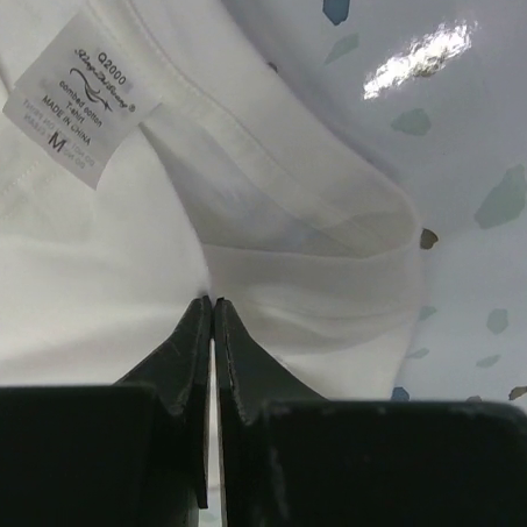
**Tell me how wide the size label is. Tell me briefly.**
About 3.1 cm.

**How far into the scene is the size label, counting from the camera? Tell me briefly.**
12.8 cm from the camera.

